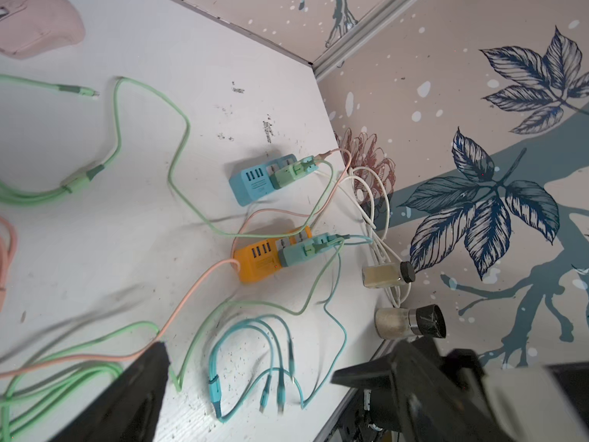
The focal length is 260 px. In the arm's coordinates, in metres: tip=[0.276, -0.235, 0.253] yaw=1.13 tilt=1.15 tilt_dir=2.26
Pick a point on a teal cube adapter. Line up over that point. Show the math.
Teal cube adapter: at (250, 184)
Going straight down, the gripper lands at: (103, 356)
Offset right in the image: about 0.132 m
Offset up in the image: about 0.222 m
Image right, in the arm's axes = (cos(yaw), sin(yaw)) = (cos(1.13), sin(1.13)) = (0.427, 0.904)
Image up, in the arm's axes = (-sin(yaw), cos(yaw)) = (-0.904, 0.427)
Move = offset right * image right + offset up * image up = 0.132 * (0.427, 0.904) + 0.222 * (-0.904, 0.427) = (-0.144, 0.214) m
Goal = tip + move = (0.276, -0.235) + (-0.144, 0.214) = (0.132, -0.021) m
Distance to move = sqrt((-0.144)^2 + 0.214^2) = 0.258 m
Lined up before moving (within 0.02 m)? 0.258 >= 0.02, so no
